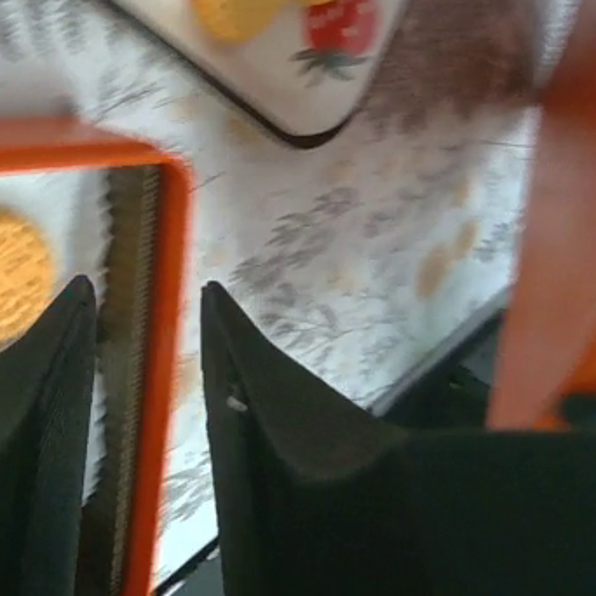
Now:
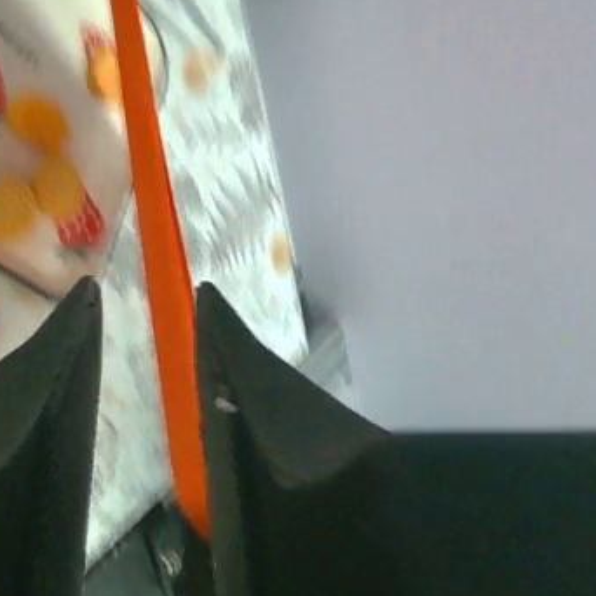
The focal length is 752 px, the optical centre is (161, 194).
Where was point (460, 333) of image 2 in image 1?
out of view
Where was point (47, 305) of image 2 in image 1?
[275, 141]
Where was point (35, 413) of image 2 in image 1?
on the gripper
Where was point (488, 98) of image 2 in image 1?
out of view
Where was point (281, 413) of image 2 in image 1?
on the gripper
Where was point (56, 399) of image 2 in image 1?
on the gripper
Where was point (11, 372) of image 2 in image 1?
on the gripper
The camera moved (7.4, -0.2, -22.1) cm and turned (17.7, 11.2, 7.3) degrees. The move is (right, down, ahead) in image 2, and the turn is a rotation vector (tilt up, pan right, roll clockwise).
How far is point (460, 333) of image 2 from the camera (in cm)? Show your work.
Same point in image 1: out of view, so can't triangulate
Depth ≈ 86.2 cm
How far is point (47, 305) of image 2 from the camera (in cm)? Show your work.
Same point in image 1: (275, 141)
Lens distortion: small
Without the rotation = (275, 141) rotated by (-17.7, -11.2, -7.3) degrees = (135, 371)
Parallax in x = 135 − 47 = 88 px
Pixels from centre = 135 − 161 = -26 px
Depth = (focal length × move right − pixels from centre × move ahead) / parallax = (752 × 7.4 − (-26) × (-22.1)) / 88 = (5564.8 − 574.6) / 88 = 4990.2 / 88 = 56.7 cm
